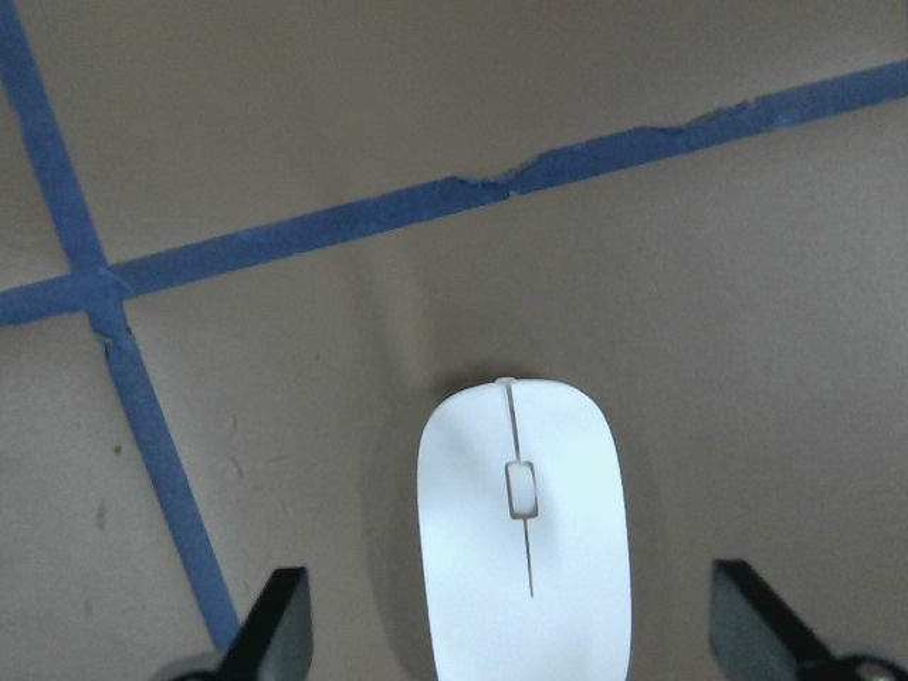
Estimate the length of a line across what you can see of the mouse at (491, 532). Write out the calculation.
Real size ≈ 6.0 cm
Edges: (419, 535), (626, 528)
Size in the image = √((626 − 419)² + (535 − 528)²) = 207 px
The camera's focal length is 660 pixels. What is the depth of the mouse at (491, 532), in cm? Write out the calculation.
Distance from the camera = focal length × real size ÷ size in the image = 660 × 6.0 ÷ 207 = 19.1 cm
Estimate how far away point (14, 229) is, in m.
0.177
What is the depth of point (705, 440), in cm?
20.7
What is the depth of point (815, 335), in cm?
20.2
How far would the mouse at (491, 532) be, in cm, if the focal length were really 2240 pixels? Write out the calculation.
Distance from the camera = focal length × real size ÷ size in the image = 2240 × 6.0 ÷ 207 = 64.9 cm
